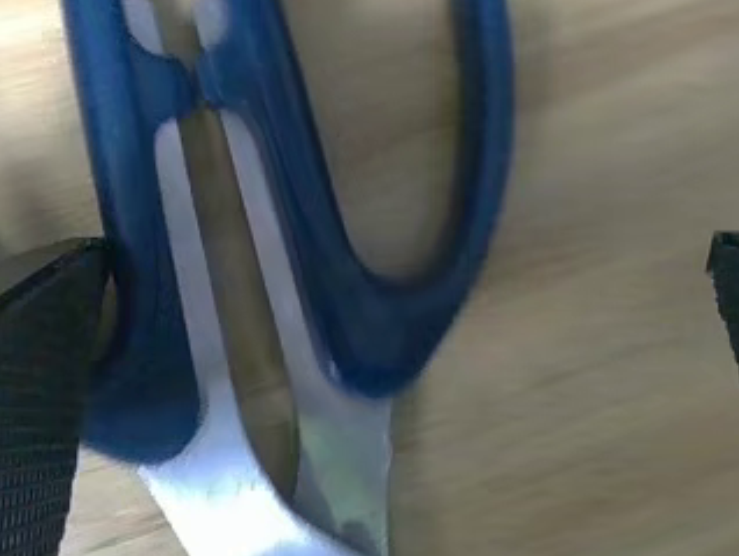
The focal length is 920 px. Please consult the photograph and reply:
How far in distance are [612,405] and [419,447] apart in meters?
0.028

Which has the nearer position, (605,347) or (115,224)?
(115,224)

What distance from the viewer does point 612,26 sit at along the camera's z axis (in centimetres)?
13.1

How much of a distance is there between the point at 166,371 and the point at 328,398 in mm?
21

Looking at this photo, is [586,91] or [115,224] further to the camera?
[586,91]

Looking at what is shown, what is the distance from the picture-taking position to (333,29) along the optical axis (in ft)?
0.394

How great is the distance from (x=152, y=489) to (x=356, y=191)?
0.045m

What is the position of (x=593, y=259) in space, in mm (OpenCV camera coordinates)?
(31, -3, 130)

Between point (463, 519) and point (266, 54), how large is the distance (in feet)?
0.221

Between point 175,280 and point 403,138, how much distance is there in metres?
0.036

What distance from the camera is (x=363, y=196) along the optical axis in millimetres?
121

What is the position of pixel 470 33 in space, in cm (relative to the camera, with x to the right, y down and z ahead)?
(1.4, -3.3, 12.3)

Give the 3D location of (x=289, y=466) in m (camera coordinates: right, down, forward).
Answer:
(-0.010, 0.023, 0.116)

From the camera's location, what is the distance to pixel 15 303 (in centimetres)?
7.8

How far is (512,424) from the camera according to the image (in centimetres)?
12.8

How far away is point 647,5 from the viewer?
0.133 m

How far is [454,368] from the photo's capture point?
0.125 meters

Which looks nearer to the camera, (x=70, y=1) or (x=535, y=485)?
(x=70, y=1)

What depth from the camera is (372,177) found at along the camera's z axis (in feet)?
0.399

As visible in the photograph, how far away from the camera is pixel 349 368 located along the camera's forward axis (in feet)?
0.382
